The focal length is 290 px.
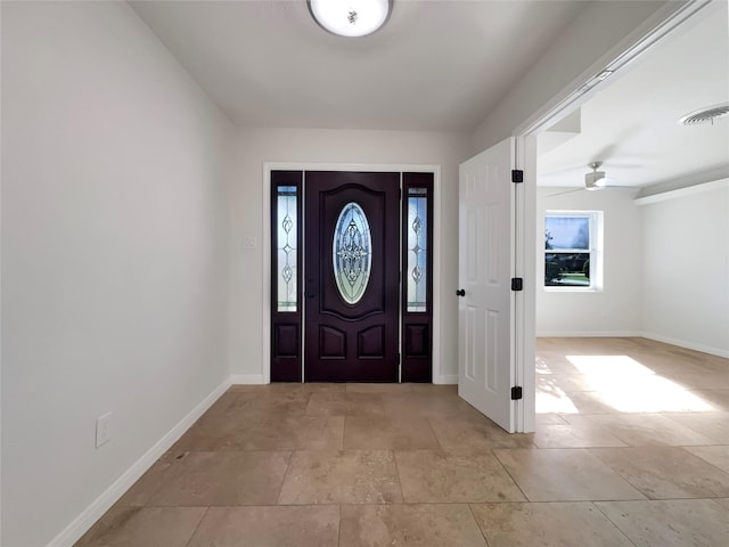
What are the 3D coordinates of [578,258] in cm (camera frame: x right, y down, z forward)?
(372, -27, 512)

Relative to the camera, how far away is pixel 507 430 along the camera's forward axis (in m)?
2.07

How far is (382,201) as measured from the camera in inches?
116

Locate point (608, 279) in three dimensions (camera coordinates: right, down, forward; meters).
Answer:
(4.17, 0.11, 5.02)

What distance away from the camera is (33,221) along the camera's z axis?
107 cm

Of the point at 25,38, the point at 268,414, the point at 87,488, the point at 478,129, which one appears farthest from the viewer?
the point at 478,129

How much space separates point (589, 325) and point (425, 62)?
5156mm

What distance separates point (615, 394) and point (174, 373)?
367cm

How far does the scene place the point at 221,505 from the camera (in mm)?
1413

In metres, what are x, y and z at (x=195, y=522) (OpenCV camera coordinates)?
(-0.76, 1.12, 1.32)

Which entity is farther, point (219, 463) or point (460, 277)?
point (460, 277)

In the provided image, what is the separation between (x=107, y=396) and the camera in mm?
1406

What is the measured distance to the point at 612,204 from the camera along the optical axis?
4.98m

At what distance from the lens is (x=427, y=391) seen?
277 centimetres

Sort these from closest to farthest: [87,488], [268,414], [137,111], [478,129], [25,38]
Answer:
[25,38] < [87,488] < [137,111] < [268,414] < [478,129]

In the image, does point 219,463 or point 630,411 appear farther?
point 630,411

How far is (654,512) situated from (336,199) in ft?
9.58

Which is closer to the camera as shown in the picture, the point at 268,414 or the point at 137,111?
the point at 137,111

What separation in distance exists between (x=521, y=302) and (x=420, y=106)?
1.75 metres

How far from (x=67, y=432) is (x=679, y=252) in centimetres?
693

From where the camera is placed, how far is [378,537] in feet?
4.07

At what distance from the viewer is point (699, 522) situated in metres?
1.33

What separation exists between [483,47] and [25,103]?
7.18 feet
